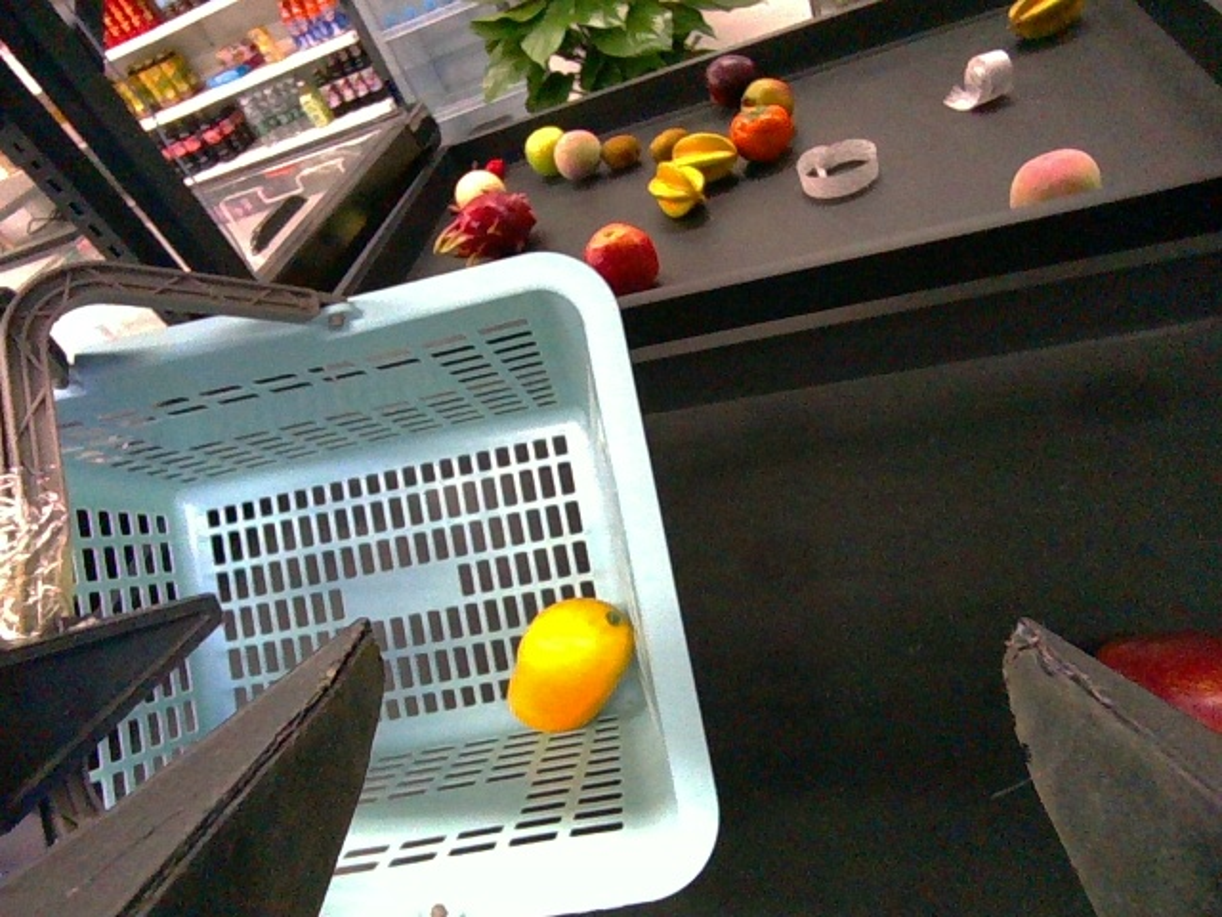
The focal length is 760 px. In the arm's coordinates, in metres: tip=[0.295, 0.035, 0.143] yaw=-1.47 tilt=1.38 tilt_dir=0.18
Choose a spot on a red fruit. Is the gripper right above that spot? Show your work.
Red fruit: at (1177, 667)
Going straight down, the gripper lands: below the picture
Offset right in the picture ≈ 0.181 m
Offset up in the picture ≈ 0.175 m
Picture right, in the arm's axes = (cos(yaw), sin(yaw)) = (cos(-1.47), sin(-1.47)) = (0.101, -0.995)
Picture up, in the arm's axes = (-sin(yaw), cos(yaw)) = (0.995, 0.101)
Move = offset right × picture right + offset up × picture up = 0.181 × (0.101, -0.995) + 0.175 × (0.995, 0.101) = (0.192, -0.162) m
Goal = tip + move = (0.295, 0.035) + (0.192, -0.162) = (0.487, -0.127) m
Length of the move = √(0.192² + (-0.162)²) = 0.251 m
Lined up (within 0.02 m)? 0.251 ≥ 0.02, so no
